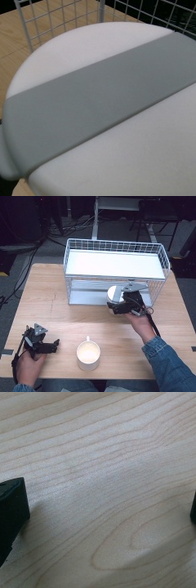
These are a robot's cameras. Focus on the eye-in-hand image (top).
Give the depth of the round white lid located at column 130, row 118 relative to the camera. 6 cm
Camera-wise, point column 187, row 139 or point column 128, row 18, which is closer? point column 187, row 139
What's the distance to point column 163, row 127 from the camera position? 6 cm
How far is it from point column 186, row 98 over to the round white lid located at column 130, row 118? 2 cm
